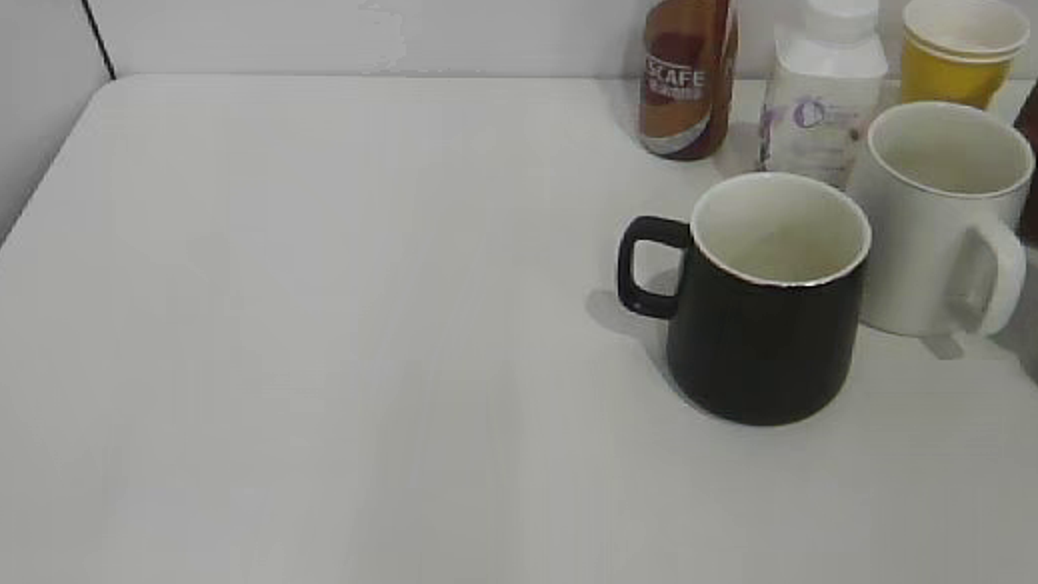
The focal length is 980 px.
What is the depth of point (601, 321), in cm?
50.7
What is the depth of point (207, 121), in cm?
62.4
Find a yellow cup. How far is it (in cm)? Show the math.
Pixel: (965, 45)
Edges: (902, 45), (1016, 54)
Span in pixels = √((1016 − 902)² + (54 − 45)²) = 114 px
Actual span ≈ 6.2 cm
Distance = focal length × actual span ÷ span in pixels = 980 × 6.2 ÷ 114 = 53.3 cm
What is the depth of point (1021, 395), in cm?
47.9
